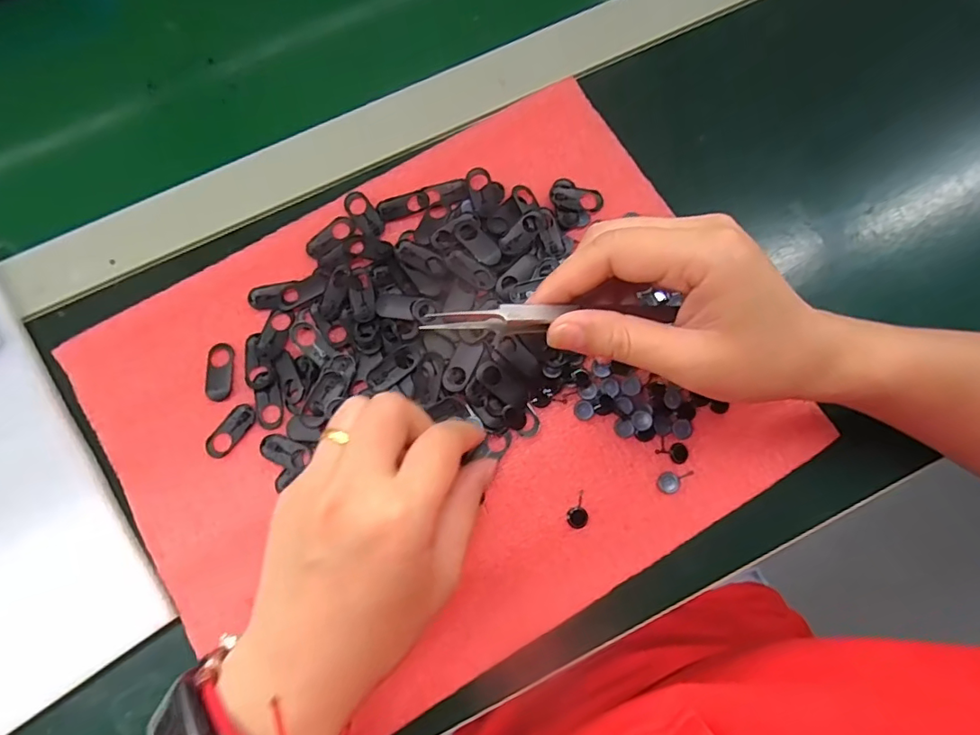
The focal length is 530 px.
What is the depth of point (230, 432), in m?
0.280
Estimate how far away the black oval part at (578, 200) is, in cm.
31.0
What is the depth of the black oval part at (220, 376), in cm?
28.8
